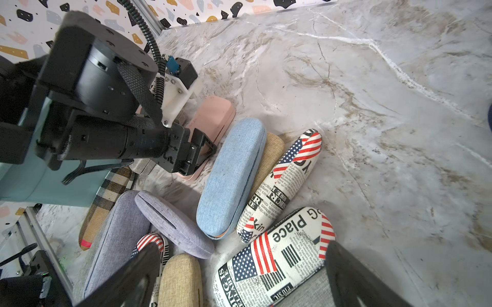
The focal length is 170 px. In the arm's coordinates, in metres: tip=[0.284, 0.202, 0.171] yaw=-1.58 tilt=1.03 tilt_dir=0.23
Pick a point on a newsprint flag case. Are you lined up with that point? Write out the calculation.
Newsprint flag case: at (274, 260)
Spot straight below the gripper: (283, 254)
Gap right in the image ~ -0.010 m
Gap up in the image ~ -0.005 m
Image right, in the arm's axes = (cos(yaw), sin(yaw)) = (cos(-1.58), sin(-1.58)) = (-0.009, -1.000)
Image up, in the arm's axes = (-sin(yaw), cos(yaw)) = (1.000, -0.009)
Move = gap right * image right + gap up * image up = -0.010 * (-0.009, -1.000) + (-0.005) * (1.000, -0.009) = (-0.005, 0.010) m
Target = tip + move = (0.284, 0.202) + (-0.005, 0.010) = (0.279, 0.212) m
Distance to move = sqrt((-0.005)**2 + 0.010**2) = 0.011 m
Lined up (within 0.02 m)? 0.011 < 0.02, so yes
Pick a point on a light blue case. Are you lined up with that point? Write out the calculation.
Light blue case: at (231, 178)
Spot straight below the gripper: (283, 254)
Gap right in the image ~ -0.049 m
Gap up in the image ~ 0.077 m
Image right, in the arm's axes = (cos(yaw), sin(yaw)) = (cos(-1.58), sin(-1.58)) = (-0.009, -1.000)
Image up, in the arm's axes = (-sin(yaw), cos(yaw)) = (1.000, -0.009)
Move = gap right * image right + gap up * image up = -0.049 * (-0.009, -1.000) + 0.077 * (1.000, -0.009) = (0.077, 0.048) m
Target = tip + move = (0.284, 0.202) + (0.077, 0.048) = (0.361, 0.250) m
Distance to move = sqrt(0.077**2 + 0.048**2) = 0.091 m
Lined up (within 0.02 m)? 0.091 >= 0.02, so no
